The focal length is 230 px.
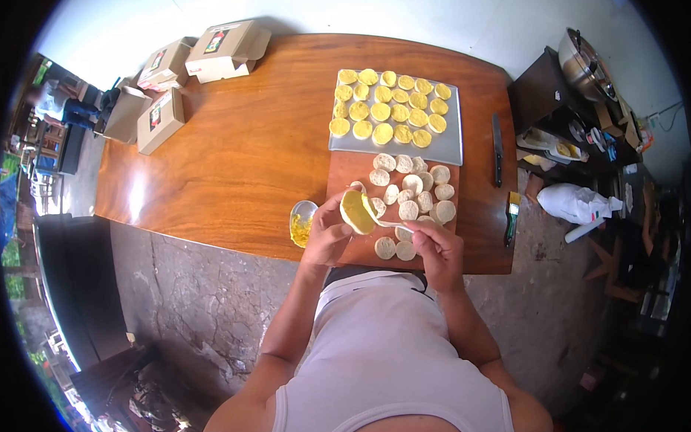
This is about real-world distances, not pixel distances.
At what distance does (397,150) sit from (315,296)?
526 millimetres

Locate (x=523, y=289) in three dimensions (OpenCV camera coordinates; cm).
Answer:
(143.4, 59.8, 136.0)

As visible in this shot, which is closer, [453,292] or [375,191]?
[453,292]

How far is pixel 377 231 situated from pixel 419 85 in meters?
0.55

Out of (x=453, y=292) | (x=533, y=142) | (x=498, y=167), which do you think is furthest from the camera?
(x=533, y=142)

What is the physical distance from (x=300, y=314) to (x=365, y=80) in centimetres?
75.5

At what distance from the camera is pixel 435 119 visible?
2.257 ft

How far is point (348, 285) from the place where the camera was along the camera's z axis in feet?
1.72

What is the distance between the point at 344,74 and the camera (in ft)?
2.31

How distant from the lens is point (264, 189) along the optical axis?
0.72m

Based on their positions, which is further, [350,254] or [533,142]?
[533,142]

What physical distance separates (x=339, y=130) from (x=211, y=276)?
151.1 centimetres

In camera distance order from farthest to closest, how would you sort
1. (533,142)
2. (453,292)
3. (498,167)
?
1. (533,142)
2. (498,167)
3. (453,292)

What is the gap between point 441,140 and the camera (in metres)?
0.71

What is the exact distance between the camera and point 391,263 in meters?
0.67

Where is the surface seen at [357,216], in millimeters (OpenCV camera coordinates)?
(17, 1, 333)

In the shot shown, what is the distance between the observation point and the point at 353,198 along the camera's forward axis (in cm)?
33.9

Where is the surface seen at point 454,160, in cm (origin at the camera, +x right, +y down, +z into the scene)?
(36.4, -18.6, 68.9)

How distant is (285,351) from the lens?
1.190 feet

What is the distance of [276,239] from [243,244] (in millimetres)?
125

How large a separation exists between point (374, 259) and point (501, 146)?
2.087 feet

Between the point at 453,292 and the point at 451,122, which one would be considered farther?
the point at 451,122

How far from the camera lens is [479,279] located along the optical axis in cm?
140.3
